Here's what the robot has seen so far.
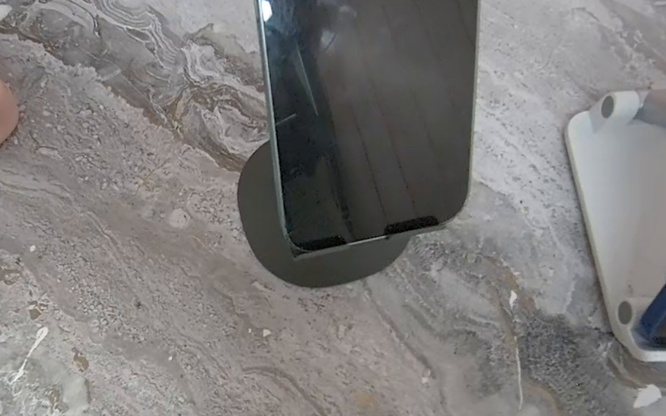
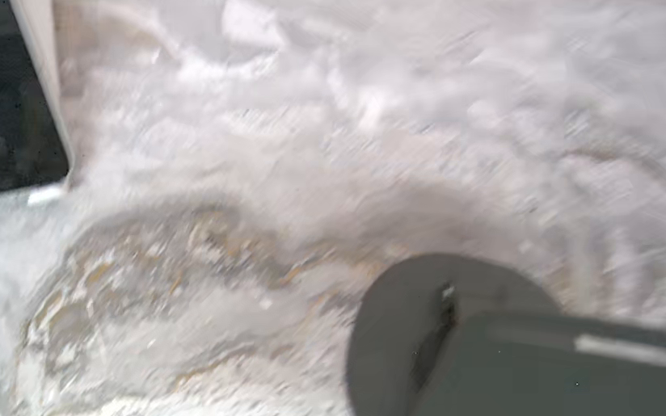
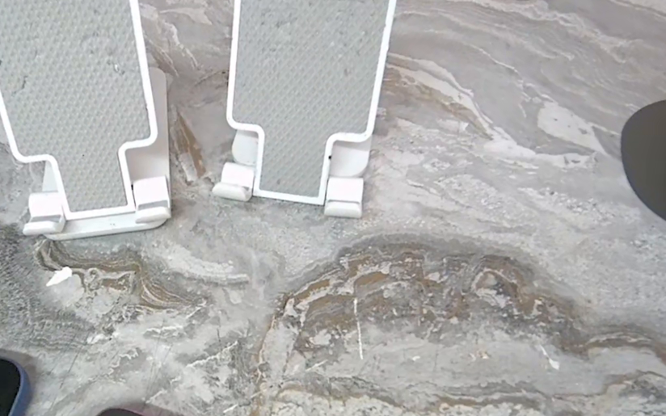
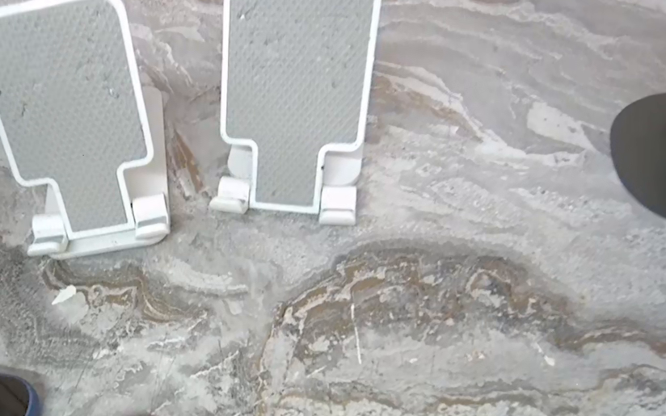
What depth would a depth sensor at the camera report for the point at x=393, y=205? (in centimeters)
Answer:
The depth is 27.9 centimetres.
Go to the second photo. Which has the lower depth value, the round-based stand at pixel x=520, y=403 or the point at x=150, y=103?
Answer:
Going with the round-based stand at pixel x=520, y=403.
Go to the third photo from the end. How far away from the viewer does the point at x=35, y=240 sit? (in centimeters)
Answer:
The point at x=35, y=240 sits about 22.0 centimetres away.
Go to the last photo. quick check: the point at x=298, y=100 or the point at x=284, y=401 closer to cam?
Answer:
the point at x=284, y=401
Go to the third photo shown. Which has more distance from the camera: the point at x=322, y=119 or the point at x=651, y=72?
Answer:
The point at x=651, y=72 is further away.
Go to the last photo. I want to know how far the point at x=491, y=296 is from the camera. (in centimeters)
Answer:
Roughly 25.0 centimetres from the viewpoint.
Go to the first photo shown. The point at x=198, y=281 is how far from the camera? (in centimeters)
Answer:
Maybe 25.5 centimetres.
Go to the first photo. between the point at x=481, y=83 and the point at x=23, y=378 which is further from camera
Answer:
The point at x=481, y=83 sits farther back.
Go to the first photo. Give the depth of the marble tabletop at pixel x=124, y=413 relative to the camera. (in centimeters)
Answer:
Maybe 22.2 centimetres.
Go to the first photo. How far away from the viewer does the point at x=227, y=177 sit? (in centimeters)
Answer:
Its depth is about 28.1 centimetres.
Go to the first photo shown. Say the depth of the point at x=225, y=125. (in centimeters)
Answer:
29.4 centimetres from the camera.
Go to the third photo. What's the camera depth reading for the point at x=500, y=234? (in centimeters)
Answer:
Looks like 26.6 centimetres.
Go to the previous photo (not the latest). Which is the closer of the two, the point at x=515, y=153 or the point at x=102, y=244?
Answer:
The point at x=102, y=244, it seems.
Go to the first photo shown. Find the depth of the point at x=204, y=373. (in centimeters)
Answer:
23.6 centimetres, roughly.
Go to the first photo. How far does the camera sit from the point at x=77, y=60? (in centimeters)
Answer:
Looks like 30.2 centimetres.
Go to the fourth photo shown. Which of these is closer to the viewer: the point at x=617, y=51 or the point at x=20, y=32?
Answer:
That would be the point at x=20, y=32.
